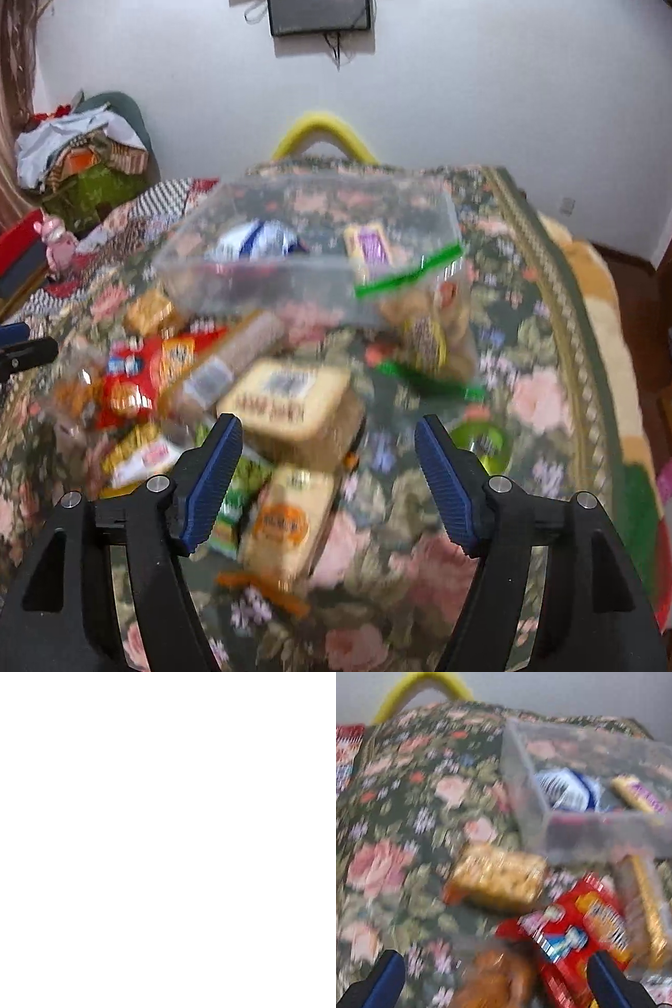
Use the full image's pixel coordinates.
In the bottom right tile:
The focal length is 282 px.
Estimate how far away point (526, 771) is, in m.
0.23
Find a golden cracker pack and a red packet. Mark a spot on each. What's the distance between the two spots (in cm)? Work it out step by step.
Golden cracker pack: pixel (496, 879), depth ≈ 22.1 cm
Red packet: pixel (569, 936), depth ≈ 18.3 cm
Difference in the image plane ≈ 6.2 cm
Depth difference = 22.1 - 18.3 = 3.8 cm
Distance = sqrt(difference in the image plane^2 + depth difference^2) = sqrt(6.2^2 + 3.8^2) = 7.3 cm
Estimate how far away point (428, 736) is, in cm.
41.9
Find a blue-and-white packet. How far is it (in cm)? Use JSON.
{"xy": [564, 787], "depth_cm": 25.8}
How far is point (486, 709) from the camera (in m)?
0.56
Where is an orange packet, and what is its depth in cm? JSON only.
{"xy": [492, 995], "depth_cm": 15.2}
